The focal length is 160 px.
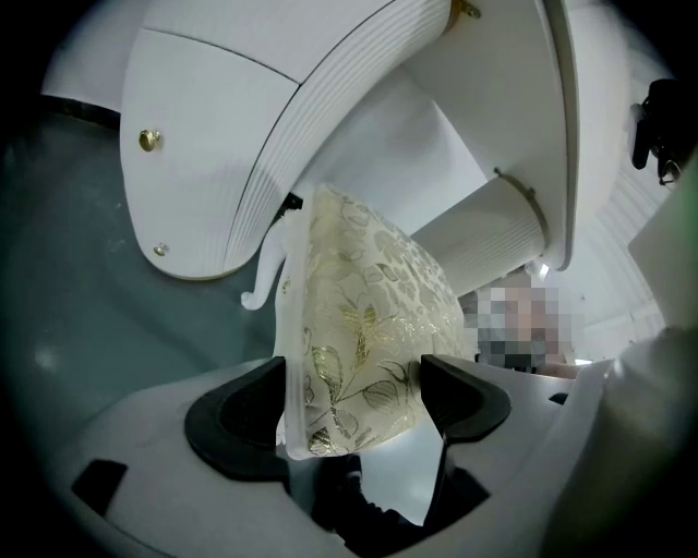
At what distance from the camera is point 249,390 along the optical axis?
0.193ft

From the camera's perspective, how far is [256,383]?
0.210 ft

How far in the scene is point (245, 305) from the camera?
0.332m
